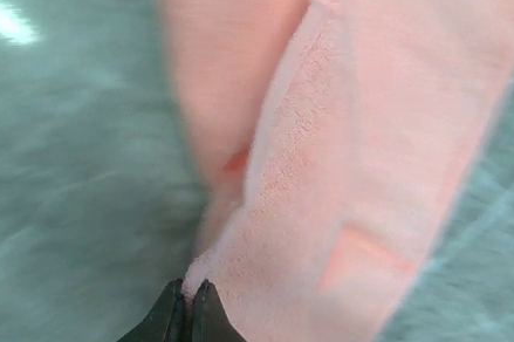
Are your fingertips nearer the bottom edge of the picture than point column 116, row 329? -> no
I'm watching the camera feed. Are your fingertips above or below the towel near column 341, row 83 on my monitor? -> below
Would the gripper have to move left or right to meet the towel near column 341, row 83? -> right
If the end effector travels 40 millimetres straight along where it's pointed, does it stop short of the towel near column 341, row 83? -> yes
